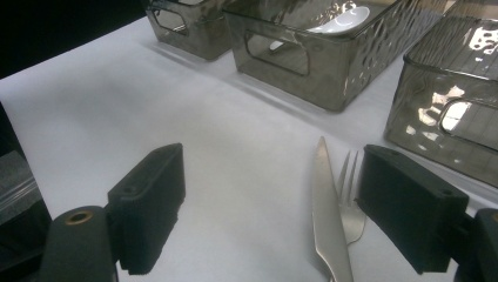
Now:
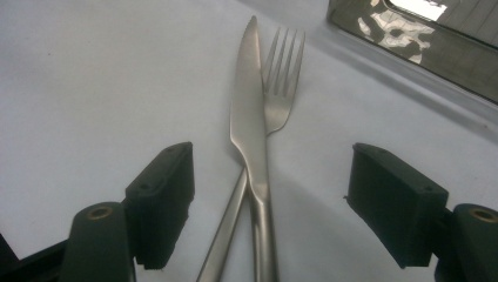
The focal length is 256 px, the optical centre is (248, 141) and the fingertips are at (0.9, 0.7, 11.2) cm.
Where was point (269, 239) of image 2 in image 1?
out of view
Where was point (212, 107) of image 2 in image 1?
[291, 216]
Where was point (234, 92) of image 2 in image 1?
[314, 204]
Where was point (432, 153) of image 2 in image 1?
out of view
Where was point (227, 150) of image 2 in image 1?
[312, 262]
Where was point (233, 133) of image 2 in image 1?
[318, 244]
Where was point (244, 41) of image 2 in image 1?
[317, 159]
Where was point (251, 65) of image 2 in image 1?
[326, 180]
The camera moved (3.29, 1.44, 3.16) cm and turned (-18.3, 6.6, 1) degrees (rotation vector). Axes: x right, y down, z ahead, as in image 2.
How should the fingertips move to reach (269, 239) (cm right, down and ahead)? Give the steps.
In image 1: out of view, so can't triangulate
Estimated depth ≈ 12.8 cm
Right of the camera = (x − centre x) × depth ÷ focal length = (269 − 248) × 12.8 ÷ 256 = 1.1 cm
Down from the camera = (y − centre y) × depth ÷ focal length = (239 − 141) × 12.8 ÷ 256 = 4.9 cm
From the fingertips = (right, down, depth) − fingertips = (1.1, 4.9, 12.8) − (0.9, 0.7, 11.2) = (0.2, 4.2, 1.6) cm
Between the fingers? no
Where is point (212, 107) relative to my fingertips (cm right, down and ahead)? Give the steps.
In image 1: (291, 216)
Lens distortion: small
Without the rotation = (291, 216) rotated by (18.3, -6.6, -1) degrees = (260, 131)
Parallax in x = 260 − 212 = 48 px
Pixels from centre = 260 − 248 = 12 px
Depth = (focal length × move right − pixels from centre × move ahead) ÷ parallax = (256 × 3.29 − 12 × 3.16) ÷ 48 = (842.24 − 37.92) ÷ 48 = 804.32 ÷ 48 = 16.8 cm
Right of the camera = (x − centre x) × depth ÷ focal length = (212 − 248) × 16.8 ÷ 256 = -2.4 cm
Down from the camera = (y − centre y) × depth ÷ focal length = (107 − 141) × 16.8 ÷ 256 = -2.2 cm
From the fingertips = (right, down, depth) − fingertips = (-2.4, -2.2, 16.8) − (0.9, 0.7, 11.2) = (-3.3, -2.9, 5.6) cm
Between the fingers? no
